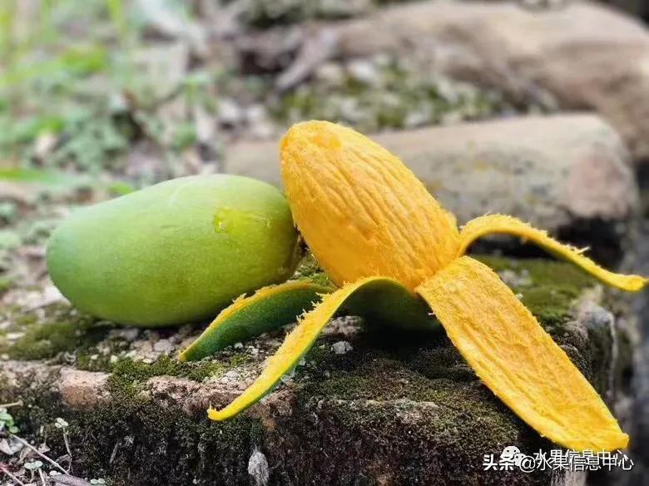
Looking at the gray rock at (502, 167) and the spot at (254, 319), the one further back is the gray rock at (502, 167).
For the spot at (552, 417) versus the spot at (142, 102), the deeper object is the spot at (142, 102).
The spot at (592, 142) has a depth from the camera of 30.1 inches.
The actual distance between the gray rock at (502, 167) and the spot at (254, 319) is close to 10.0 inches.
